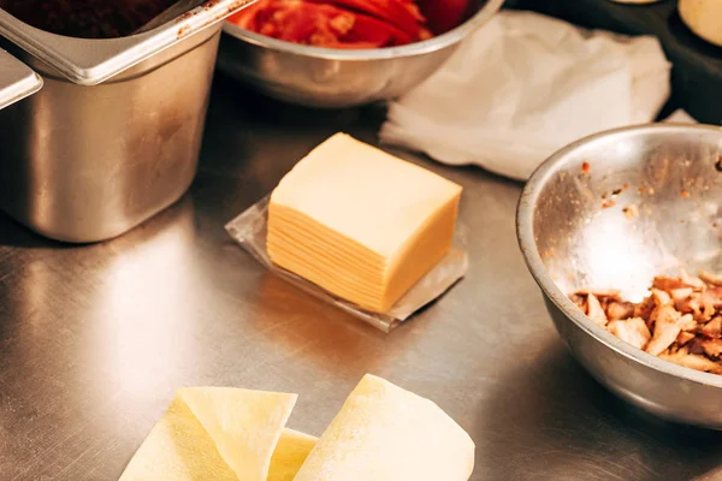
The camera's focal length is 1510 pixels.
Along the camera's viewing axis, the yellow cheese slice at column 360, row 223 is 92.1 cm out.
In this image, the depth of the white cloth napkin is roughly 111.6 cm.
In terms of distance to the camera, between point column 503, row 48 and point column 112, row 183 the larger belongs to point column 503, row 48.
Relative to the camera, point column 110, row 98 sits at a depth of 88.8 cm.
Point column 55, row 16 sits 93.9 cm from the camera.
